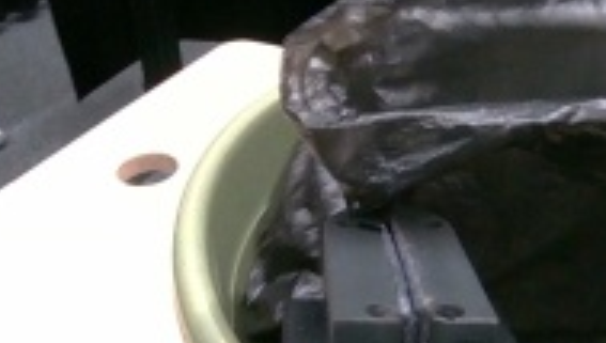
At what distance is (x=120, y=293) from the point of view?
44.1cm

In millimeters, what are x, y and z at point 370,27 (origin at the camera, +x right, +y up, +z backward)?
(12, 26, -128)

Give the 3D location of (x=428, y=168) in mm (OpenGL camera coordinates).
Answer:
(20, 0, -109)

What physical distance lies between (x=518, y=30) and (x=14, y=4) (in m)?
2.77

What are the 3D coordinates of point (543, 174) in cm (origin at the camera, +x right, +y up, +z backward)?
(3.9, -0.1, -11.2)

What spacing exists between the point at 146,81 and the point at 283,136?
5.543 feet

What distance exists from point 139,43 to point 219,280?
1.68m

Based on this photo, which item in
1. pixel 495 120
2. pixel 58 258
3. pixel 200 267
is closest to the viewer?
pixel 495 120

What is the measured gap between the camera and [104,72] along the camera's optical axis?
1.73m

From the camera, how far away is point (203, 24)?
1.75 m

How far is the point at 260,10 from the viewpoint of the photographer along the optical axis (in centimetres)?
163.1

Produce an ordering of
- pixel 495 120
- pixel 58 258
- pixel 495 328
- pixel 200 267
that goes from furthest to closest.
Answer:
pixel 58 258 → pixel 200 267 → pixel 495 120 → pixel 495 328

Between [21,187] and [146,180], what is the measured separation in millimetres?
98

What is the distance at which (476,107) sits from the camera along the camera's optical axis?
11.2 cm

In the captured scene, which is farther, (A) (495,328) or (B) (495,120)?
(B) (495,120)

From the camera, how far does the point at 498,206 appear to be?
0.12 m

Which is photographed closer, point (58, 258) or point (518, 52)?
point (518, 52)

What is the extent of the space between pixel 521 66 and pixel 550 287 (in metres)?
0.04

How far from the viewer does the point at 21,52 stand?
237.3 centimetres

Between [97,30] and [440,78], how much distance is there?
1.65 meters

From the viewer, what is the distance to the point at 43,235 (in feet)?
1.62

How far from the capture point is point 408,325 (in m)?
0.08
